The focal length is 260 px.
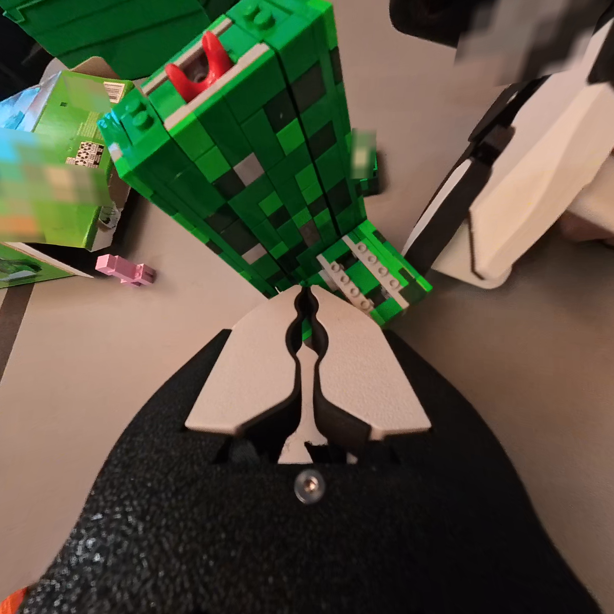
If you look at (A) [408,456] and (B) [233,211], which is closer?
(A) [408,456]

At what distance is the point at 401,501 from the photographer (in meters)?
0.05

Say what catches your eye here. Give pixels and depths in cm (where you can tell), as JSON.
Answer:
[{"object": "grey bench", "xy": [99, 365], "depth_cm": 23.8}, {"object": "opened green cardboard box", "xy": [73, 159]}]

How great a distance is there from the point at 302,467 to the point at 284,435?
23 mm

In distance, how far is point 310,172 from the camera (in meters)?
0.09

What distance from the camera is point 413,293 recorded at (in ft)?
0.38

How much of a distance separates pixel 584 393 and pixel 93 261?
0.42 m

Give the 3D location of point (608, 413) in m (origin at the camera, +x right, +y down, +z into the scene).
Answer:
(0.154, 0.054, 0.132)

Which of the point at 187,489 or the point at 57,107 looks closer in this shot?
the point at 187,489

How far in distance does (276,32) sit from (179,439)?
10.3 centimetres

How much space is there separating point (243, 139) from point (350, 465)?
88 millimetres

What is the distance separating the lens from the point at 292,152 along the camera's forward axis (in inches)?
3.34

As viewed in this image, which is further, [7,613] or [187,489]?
[7,613]

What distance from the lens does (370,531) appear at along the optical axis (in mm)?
44

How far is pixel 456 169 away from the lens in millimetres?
148

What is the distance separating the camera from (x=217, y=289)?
22.8cm

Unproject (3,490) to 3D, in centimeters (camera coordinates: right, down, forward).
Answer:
(-26.2, 15.8, 22.2)

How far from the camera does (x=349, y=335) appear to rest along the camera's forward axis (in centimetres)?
9.3
